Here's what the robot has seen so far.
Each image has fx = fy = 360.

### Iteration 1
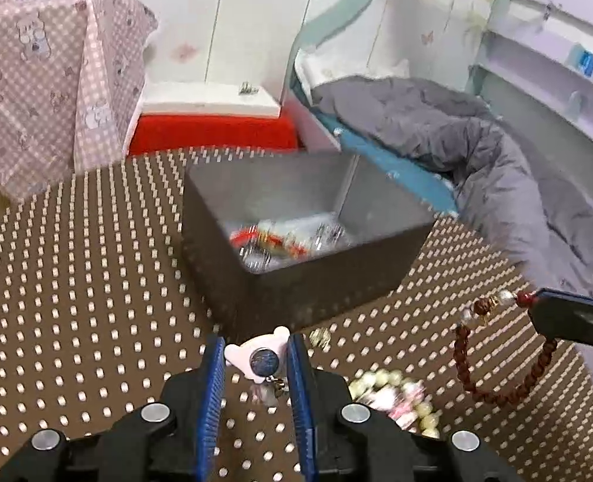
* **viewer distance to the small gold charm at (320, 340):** 215 millimetres
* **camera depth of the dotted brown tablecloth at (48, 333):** 167 millimetres
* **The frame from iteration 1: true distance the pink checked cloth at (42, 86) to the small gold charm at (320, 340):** 877 millimetres

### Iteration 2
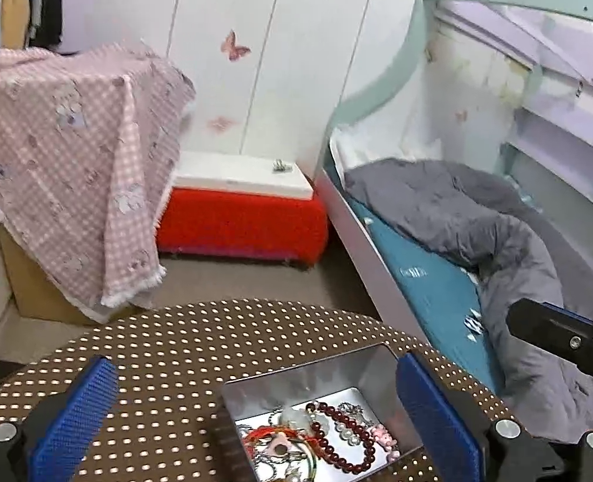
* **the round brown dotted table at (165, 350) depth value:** 296 millimetres
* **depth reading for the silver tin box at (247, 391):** 231 millimetres
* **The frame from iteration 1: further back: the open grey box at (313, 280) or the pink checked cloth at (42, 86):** the pink checked cloth
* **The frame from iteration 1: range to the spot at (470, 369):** 225 millimetres
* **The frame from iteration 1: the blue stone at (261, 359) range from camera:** 113 millimetres
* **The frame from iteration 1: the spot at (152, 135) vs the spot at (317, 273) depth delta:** 1062 millimetres
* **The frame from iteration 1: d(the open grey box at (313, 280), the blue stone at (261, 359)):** 73 millimetres
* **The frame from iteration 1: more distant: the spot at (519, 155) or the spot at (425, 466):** the spot at (519, 155)
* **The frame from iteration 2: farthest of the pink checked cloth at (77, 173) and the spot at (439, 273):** the spot at (439, 273)
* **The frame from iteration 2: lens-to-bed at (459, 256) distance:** 1146 millimetres
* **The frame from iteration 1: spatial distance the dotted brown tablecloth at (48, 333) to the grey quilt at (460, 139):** 1179 millimetres
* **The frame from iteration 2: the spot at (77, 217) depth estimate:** 813 millimetres
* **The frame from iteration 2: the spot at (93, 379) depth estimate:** 87 millimetres
